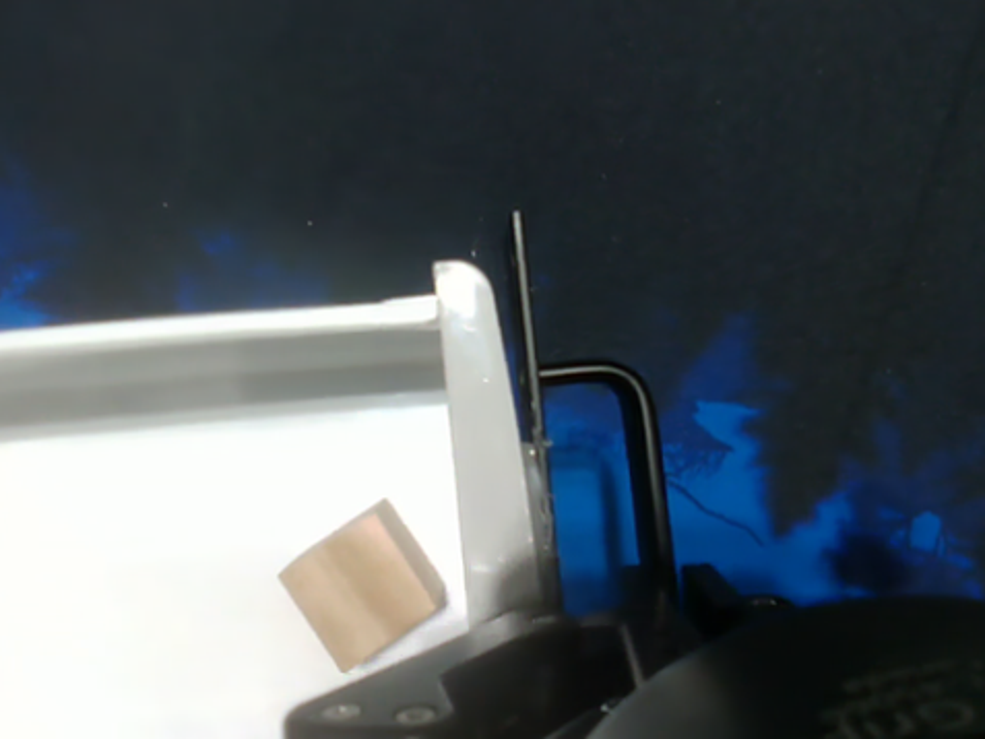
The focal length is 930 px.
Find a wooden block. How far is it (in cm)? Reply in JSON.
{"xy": [366, 587], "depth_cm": 23.7}
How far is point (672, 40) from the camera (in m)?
0.376
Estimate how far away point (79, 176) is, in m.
0.372
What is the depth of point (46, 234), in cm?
37.1
